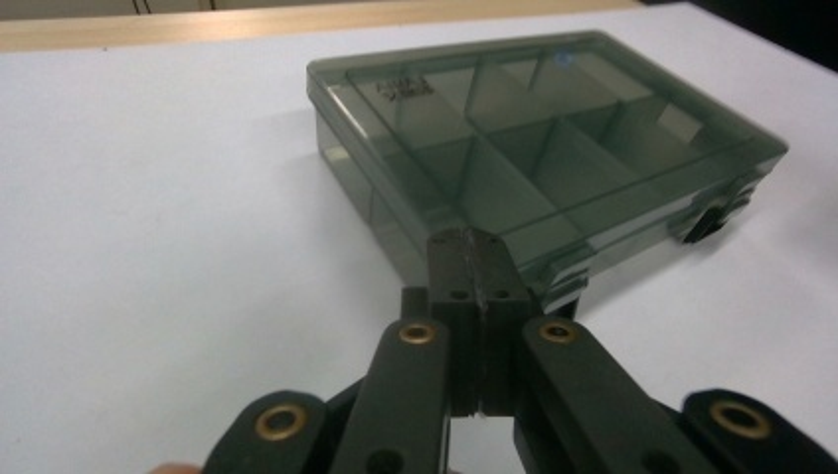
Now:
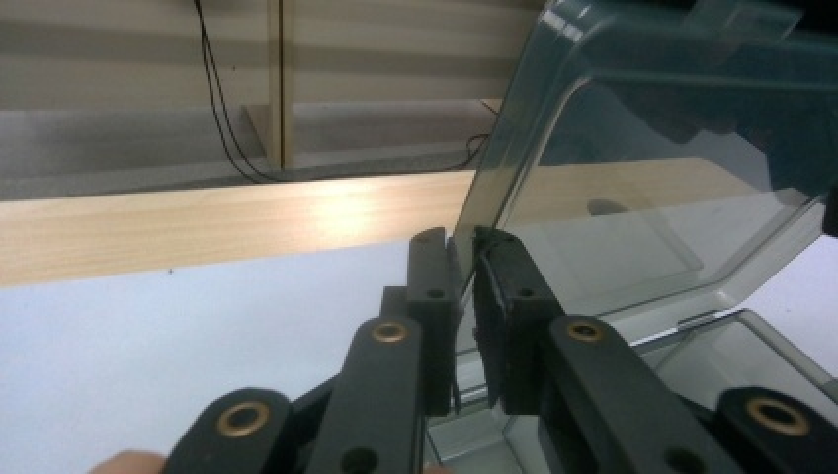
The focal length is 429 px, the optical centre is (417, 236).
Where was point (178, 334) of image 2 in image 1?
[119, 84]
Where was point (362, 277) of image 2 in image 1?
[277, 52]
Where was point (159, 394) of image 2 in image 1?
[109, 114]
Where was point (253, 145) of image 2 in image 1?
hidden
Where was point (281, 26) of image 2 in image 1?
out of view
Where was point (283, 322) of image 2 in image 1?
[209, 77]
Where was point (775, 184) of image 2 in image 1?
out of view
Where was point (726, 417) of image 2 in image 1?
on the gripper
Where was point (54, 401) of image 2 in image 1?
[22, 117]
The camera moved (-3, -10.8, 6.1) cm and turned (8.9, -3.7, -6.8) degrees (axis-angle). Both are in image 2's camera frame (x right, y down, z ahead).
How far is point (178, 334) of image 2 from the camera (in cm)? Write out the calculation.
In image 1: (119, 84)
Lens distortion: small
With the camera's turn undone = (119, 84) rotated by (-8.9, 3.7, 6.8) degrees = (185, 131)
Shift in y = 131 - 334 = -203 px
Pixels from centre = 131 - 236 = -105 px
Depth = (focal length × move down - pixels from centre × move ahead) / shift = (429 × (-10.8) - (-105) × 6.1) / (-203) = (-4633.2 - (-640.5)) / (-203) = -3992.7 / (-203) = 19.7 cm
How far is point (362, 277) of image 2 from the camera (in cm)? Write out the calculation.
In image 1: (277, 52)
Lens distortion: small
With the camera's turn undone = (277, 52) rotated by (-8.9, 3.7, 6.8) degrees = (331, 116)
Shift in y = 116 - 277 = -161 px
Pixels from centre = 116 - 236 = -120 px
Depth = (focal length × move down - pixels from centre × move ahead) / shift = (429 × (-10.8) - (-120) × 6.1) / (-161) = (-4633.2 - (-732)) / (-161) = -3901.2 / (-161) = 24.2 cm
